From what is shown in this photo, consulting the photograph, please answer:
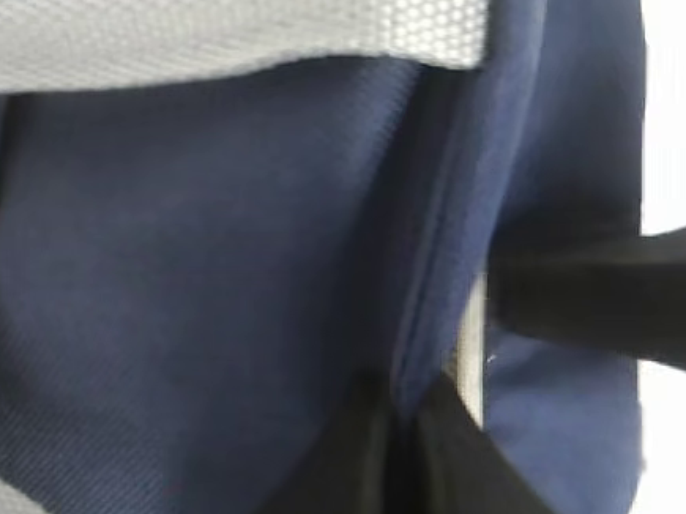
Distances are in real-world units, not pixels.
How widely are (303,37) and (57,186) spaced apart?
2.10 inches

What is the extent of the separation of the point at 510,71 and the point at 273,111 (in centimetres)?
3.8

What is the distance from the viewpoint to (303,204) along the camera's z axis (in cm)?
12.6

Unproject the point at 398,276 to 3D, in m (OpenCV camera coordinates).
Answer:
(0.008, 0.003, 0.117)

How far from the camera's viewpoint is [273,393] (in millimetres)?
133

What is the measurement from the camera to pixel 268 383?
13.3 centimetres

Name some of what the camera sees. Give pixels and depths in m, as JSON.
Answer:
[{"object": "flat grey webbing strap", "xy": [201, 13], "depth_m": 0.120}]

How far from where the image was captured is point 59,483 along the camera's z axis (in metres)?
0.14

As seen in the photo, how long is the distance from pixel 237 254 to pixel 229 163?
0.050 ft

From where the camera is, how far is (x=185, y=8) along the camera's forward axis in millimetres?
120

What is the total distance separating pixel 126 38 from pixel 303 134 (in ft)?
0.10

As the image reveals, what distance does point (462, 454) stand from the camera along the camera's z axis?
91 millimetres

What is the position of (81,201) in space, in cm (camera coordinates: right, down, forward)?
(-4.5, -1.0, 13.7)

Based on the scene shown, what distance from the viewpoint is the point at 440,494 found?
83mm

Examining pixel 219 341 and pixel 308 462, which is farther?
pixel 219 341

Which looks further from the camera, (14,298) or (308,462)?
(14,298)

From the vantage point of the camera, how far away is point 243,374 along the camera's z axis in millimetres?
134
